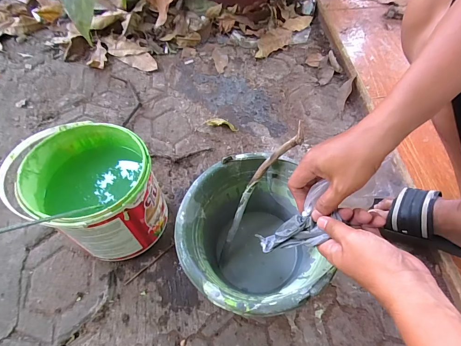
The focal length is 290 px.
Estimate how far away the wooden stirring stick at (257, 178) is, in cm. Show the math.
Edges: (302, 132), (221, 250)
Actual span ≈ 24.7 cm
Span in the image = √((302 − 221)² + (250 − 132)²) = 143 px
Distance from the camera = focal length × actual span ÷ span in the image = 290 × 24.7 ÷ 143 = 50.1 cm
